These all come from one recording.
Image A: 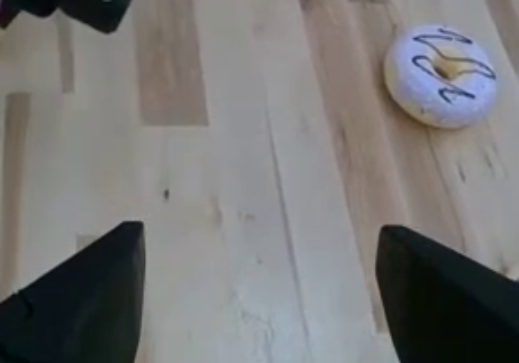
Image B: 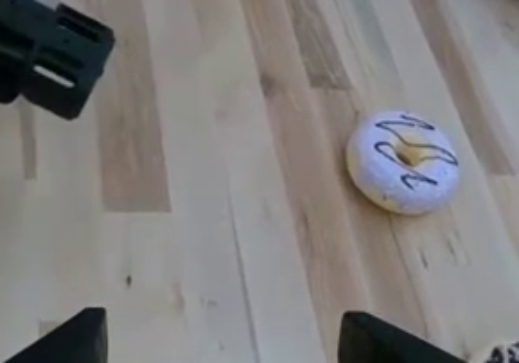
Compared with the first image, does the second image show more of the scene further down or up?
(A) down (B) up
B
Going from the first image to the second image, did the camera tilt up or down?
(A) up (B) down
A
